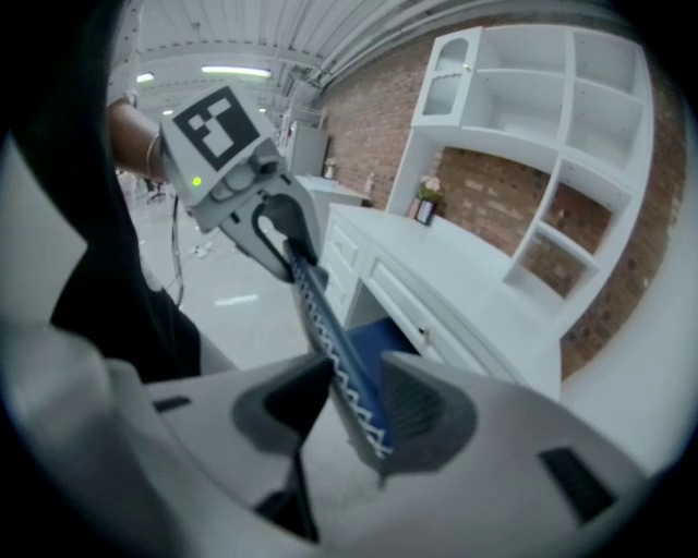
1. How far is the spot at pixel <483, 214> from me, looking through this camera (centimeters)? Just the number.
72.4
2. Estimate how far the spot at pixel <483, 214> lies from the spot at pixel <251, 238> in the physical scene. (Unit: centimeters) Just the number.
102.6
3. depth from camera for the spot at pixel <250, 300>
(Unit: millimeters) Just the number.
1043
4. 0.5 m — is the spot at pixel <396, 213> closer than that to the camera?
No.
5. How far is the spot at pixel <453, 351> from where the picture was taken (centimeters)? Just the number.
30.1
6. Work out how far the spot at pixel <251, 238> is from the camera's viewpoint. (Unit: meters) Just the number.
0.141
